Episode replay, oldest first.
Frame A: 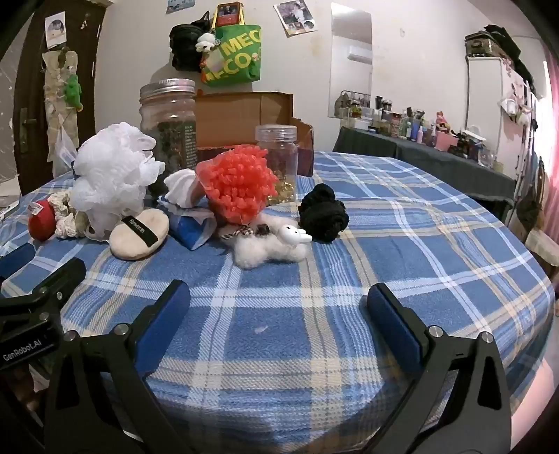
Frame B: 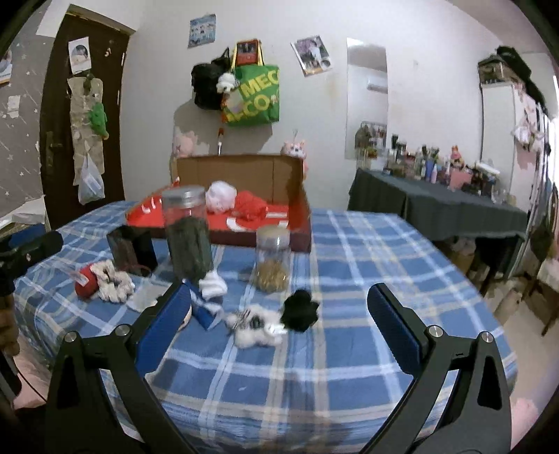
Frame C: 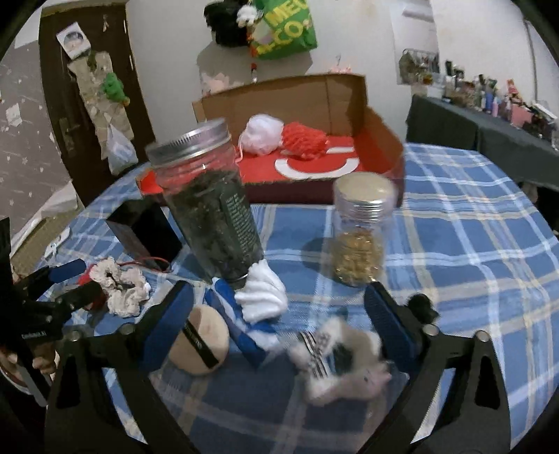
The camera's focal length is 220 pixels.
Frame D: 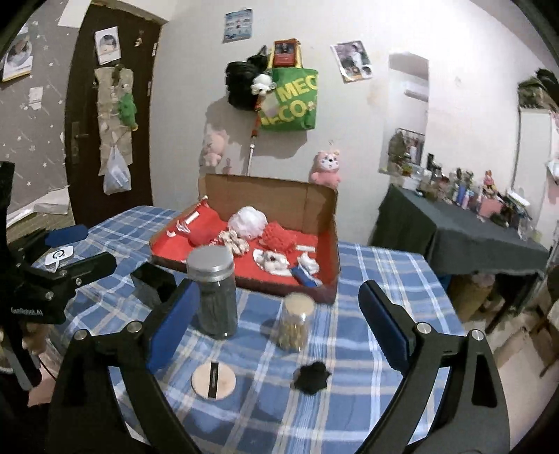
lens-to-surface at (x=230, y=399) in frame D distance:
7 in
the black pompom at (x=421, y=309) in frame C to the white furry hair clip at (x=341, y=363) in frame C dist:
2 in
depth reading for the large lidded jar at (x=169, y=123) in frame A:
6 in
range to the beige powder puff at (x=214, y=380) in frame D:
8 in
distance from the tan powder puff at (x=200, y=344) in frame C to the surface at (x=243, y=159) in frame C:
13 in
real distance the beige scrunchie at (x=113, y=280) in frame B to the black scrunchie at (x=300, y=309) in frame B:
10 in
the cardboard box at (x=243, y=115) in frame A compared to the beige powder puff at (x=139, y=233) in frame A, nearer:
the beige powder puff
